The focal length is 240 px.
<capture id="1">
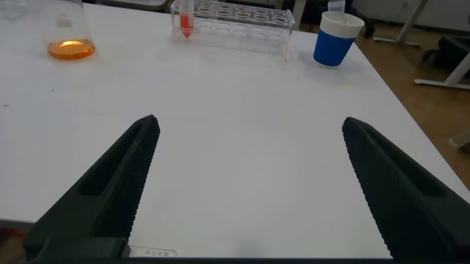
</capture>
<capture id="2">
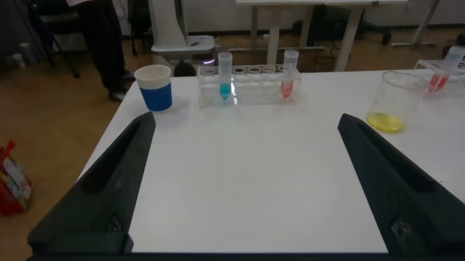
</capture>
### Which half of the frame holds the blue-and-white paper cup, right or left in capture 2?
left

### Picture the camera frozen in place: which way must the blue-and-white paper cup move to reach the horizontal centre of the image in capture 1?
left

